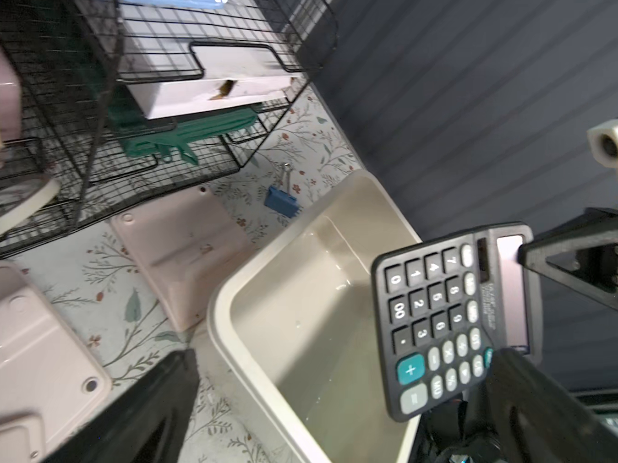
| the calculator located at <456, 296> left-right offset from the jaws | right: 8.6 cm |
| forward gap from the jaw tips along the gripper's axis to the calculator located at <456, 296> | 10.4 cm |
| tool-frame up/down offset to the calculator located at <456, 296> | down: 7.7 cm |
